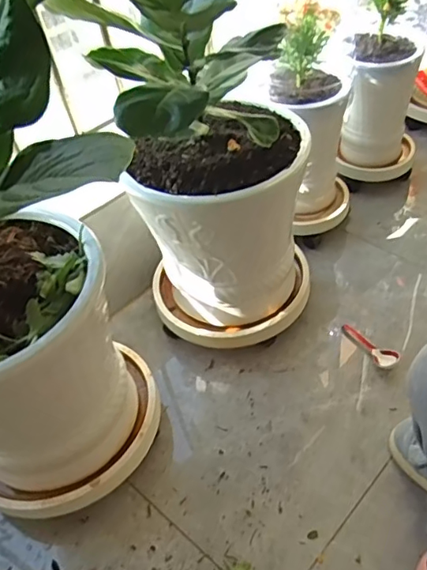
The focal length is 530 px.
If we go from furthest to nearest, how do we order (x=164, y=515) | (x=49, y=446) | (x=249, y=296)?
(x=249, y=296)
(x=164, y=515)
(x=49, y=446)

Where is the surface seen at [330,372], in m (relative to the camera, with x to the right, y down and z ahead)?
(0.241, 0.180, 1.069)

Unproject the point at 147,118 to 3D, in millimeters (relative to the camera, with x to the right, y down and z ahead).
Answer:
(-87, -226, 755)

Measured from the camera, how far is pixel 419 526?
0.866 m

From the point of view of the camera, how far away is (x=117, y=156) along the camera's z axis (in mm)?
472

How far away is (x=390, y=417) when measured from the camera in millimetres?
976

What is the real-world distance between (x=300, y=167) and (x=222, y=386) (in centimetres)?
47.2

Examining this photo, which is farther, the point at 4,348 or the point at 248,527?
the point at 248,527

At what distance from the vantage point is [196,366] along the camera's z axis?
3.785 feet

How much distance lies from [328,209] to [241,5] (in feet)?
1.634

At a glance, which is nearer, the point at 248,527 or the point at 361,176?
the point at 248,527

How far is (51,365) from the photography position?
2.349 ft

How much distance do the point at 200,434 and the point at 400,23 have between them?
101.7 cm

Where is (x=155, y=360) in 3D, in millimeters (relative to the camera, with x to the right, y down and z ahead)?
(-123, 166, 1199)

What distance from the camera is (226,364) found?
112.6 centimetres

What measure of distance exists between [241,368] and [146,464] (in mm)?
263

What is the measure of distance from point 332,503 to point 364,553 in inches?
3.70

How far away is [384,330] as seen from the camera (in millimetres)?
1136

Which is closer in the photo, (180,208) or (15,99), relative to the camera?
(15,99)

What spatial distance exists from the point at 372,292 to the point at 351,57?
0.530 m

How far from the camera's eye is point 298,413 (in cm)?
102.6

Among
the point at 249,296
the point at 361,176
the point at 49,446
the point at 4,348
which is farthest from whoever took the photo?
the point at 361,176

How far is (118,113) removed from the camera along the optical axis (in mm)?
767
